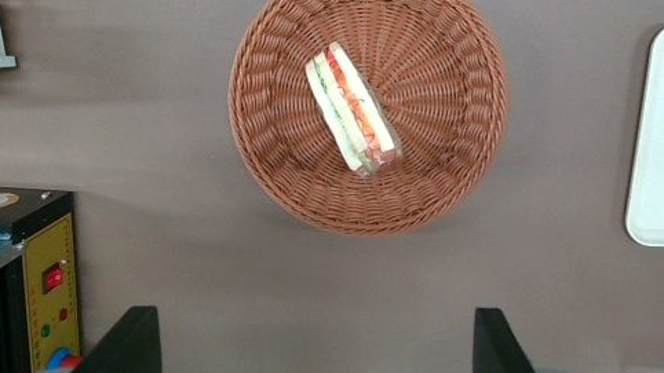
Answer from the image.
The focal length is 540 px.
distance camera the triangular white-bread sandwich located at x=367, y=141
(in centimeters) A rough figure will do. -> 50 centimeters
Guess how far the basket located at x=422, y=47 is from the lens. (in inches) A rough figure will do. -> 23 inches
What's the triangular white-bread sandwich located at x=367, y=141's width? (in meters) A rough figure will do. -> 0.05 meters
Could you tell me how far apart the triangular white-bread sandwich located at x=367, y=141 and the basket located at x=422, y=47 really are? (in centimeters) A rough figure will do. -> 15 centimeters
